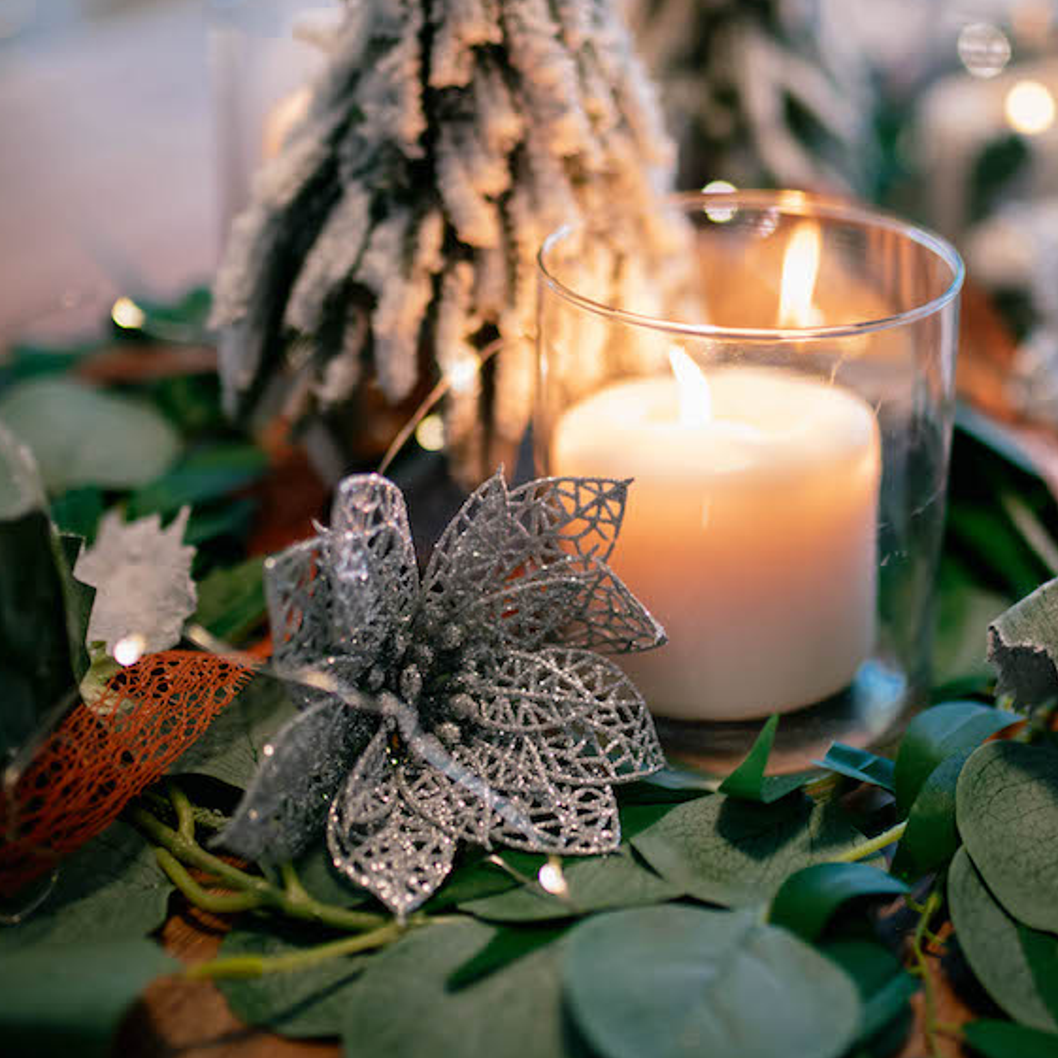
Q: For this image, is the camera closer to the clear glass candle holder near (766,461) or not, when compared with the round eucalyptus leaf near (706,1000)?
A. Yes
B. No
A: B.
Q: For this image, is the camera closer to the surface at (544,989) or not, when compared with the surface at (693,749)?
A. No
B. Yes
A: B.
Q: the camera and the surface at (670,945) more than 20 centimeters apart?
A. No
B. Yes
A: B.
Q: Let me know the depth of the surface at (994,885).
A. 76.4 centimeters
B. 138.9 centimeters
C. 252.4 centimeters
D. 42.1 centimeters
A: D.
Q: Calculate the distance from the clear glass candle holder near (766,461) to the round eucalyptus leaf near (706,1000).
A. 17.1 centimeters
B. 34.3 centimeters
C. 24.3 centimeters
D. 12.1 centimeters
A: D.
